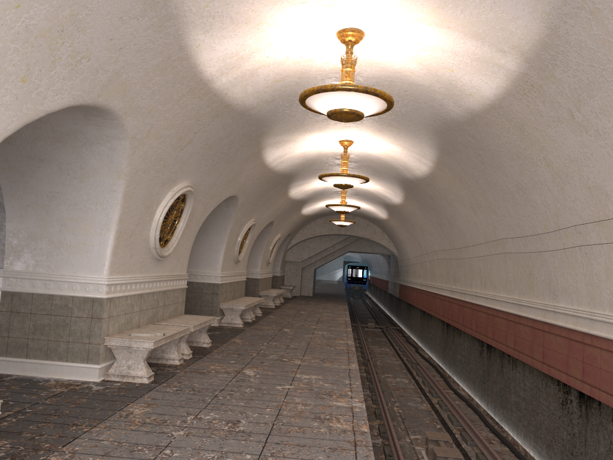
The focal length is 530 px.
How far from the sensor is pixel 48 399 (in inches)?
211

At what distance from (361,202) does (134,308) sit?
42.5 ft

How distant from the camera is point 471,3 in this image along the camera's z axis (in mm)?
4554

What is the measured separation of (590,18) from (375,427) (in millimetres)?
6788

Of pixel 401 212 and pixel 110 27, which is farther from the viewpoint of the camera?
pixel 401 212

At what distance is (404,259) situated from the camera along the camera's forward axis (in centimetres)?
2243

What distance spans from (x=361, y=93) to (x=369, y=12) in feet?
2.55

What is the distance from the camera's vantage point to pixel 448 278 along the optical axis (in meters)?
13.8

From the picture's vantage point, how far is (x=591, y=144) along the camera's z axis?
5028mm

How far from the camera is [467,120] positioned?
699cm

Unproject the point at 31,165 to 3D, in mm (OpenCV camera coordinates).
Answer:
(-3148, -737, 6076)

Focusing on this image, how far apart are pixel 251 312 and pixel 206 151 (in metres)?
7.11

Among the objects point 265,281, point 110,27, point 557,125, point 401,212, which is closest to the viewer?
point 110,27

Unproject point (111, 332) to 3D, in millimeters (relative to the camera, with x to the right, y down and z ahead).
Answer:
(-2401, 1261, 6521)

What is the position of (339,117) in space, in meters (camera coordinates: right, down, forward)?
(0.34, -1.17, 5.54)

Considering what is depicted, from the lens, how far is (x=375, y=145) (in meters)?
10.4

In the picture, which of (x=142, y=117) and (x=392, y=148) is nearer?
(x=142, y=117)

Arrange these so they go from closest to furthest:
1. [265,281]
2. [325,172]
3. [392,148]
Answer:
1. [392,148]
2. [325,172]
3. [265,281]

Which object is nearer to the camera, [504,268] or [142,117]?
[142,117]

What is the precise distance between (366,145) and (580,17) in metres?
6.74

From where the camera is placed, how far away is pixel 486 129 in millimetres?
6792

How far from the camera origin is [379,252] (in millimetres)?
27005

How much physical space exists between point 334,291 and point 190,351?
2557 centimetres
